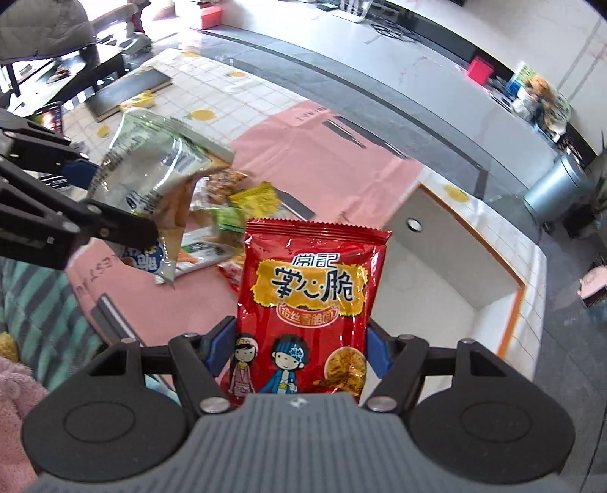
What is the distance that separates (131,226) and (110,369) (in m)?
0.085

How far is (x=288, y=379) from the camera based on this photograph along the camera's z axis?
0.365 ft

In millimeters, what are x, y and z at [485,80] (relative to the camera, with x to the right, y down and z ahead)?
(1054, -998, 1124)

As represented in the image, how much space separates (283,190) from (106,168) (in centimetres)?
32.7

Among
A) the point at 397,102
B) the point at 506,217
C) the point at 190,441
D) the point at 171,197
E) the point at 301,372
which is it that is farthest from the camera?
the point at 397,102

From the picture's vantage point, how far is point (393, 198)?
466mm

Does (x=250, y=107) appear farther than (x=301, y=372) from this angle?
Yes

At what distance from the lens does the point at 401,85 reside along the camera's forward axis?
4.530 feet

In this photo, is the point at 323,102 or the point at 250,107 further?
the point at 323,102

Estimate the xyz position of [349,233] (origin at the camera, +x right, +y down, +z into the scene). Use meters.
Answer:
(0.023, -0.011, 0.135)

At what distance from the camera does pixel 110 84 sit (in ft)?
1.780

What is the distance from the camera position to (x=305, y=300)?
12.2cm

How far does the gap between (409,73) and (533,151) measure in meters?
0.844

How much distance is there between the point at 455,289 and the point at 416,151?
3.188ft

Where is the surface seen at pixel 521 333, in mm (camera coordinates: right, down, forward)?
(403, 141, 389)

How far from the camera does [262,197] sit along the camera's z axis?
42.2 cm

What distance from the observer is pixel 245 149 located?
47.6 cm

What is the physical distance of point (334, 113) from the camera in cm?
55.5

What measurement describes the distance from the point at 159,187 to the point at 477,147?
167.5 centimetres

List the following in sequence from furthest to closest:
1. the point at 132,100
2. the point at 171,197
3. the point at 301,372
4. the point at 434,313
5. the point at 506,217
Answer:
1. the point at 506,217
2. the point at 132,100
3. the point at 434,313
4. the point at 171,197
5. the point at 301,372

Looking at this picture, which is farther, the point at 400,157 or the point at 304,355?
the point at 400,157

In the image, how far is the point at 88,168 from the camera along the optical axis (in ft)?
0.465

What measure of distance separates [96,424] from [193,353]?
40 mm
